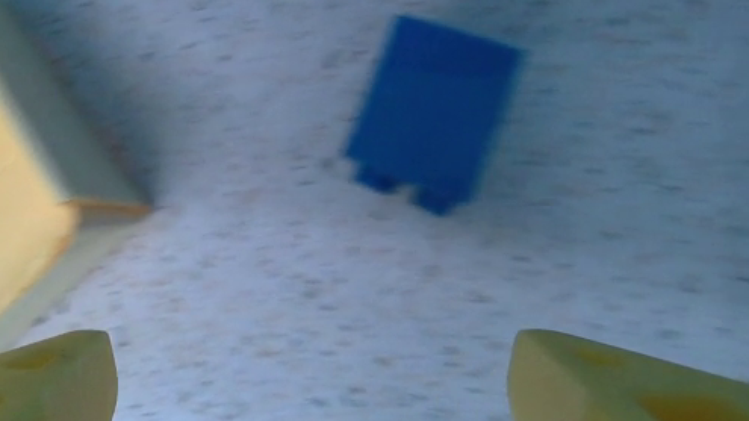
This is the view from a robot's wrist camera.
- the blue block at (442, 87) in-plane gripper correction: Right: 32 mm / up: 21 mm
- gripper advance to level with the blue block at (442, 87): 63 mm
